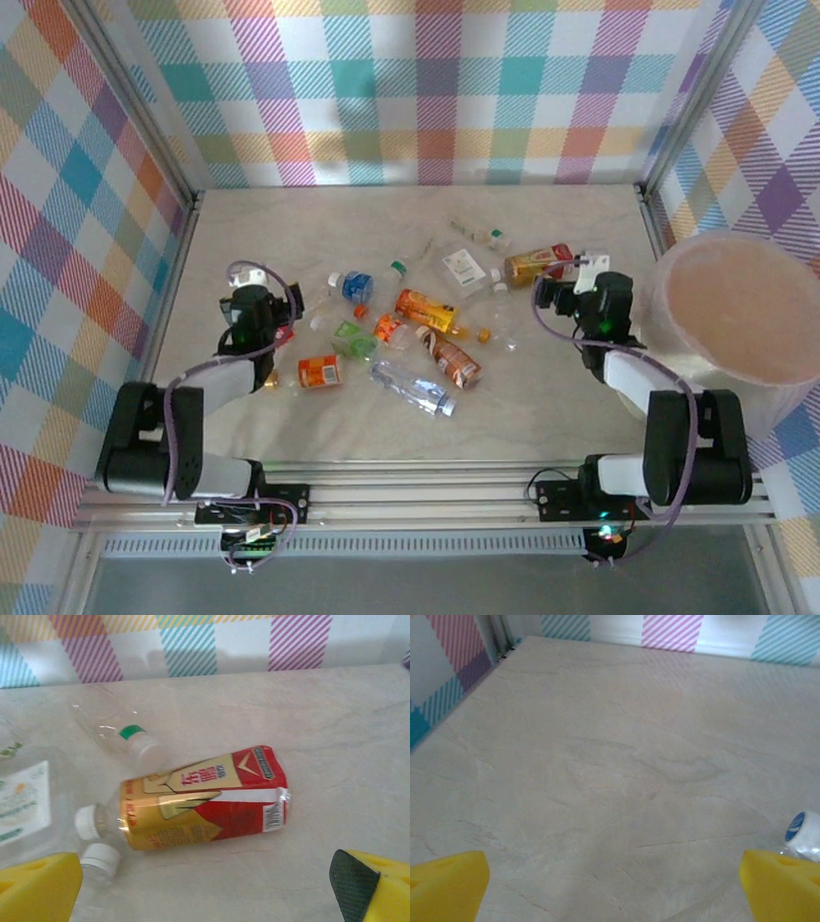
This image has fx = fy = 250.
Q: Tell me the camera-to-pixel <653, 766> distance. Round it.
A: About 10 inches.
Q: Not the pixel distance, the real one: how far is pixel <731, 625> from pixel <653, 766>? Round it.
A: It's about 11 inches.
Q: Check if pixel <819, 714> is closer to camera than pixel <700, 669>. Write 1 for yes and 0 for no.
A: 1
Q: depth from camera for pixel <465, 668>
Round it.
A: That's 16 inches.
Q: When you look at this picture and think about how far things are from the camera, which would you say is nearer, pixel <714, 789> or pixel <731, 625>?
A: That's pixel <714, 789>.
